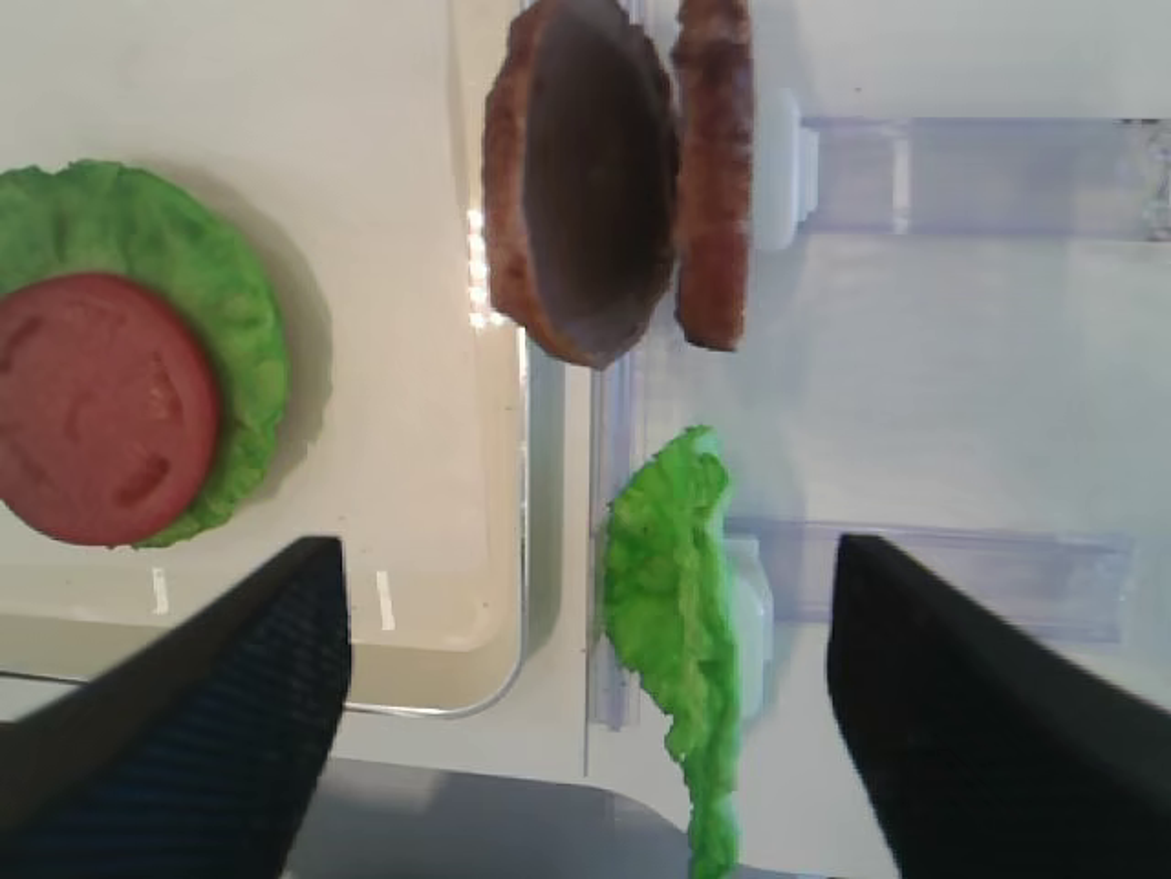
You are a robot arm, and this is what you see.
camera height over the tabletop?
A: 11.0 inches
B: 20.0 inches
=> A
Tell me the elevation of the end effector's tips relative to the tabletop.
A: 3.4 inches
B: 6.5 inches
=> B
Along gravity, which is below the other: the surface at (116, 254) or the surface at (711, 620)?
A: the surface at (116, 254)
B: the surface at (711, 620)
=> A
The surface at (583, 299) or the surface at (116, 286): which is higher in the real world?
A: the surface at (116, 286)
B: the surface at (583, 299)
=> B
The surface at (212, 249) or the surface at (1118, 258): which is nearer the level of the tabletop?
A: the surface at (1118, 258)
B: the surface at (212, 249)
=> A
